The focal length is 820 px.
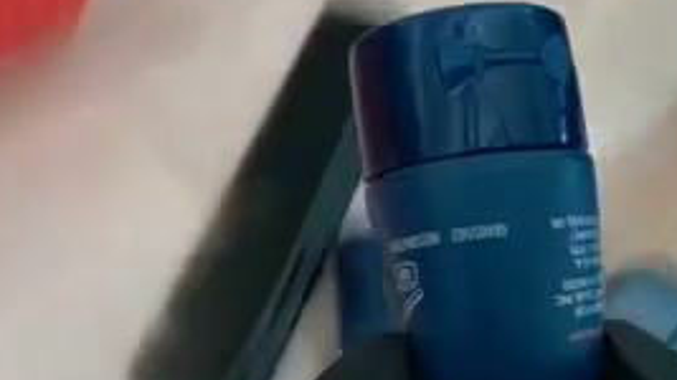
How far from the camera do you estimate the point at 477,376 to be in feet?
0.286

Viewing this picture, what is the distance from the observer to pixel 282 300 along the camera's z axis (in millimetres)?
198

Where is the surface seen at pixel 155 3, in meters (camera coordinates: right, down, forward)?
(-0.048, -0.050, 0.228)

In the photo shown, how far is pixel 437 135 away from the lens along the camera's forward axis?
91 millimetres

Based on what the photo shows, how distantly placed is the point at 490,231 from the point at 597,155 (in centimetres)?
16.9

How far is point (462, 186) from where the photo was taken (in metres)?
0.089

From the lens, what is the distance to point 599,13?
10.67 inches

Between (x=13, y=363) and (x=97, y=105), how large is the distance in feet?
0.216

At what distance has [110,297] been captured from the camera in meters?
0.192

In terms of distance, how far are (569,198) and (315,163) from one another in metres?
0.127

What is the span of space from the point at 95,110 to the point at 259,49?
0.047 m

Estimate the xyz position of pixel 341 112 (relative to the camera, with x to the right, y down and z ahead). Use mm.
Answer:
(1, -21, 223)

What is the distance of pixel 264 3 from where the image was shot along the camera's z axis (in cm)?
23.8

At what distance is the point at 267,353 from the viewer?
0.192 metres

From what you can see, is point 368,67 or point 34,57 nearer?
point 368,67

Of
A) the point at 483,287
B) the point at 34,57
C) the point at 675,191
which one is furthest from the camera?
the point at 675,191

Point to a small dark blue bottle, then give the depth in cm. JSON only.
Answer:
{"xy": [475, 176], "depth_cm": 8.9}

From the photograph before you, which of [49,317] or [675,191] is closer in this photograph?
[49,317]
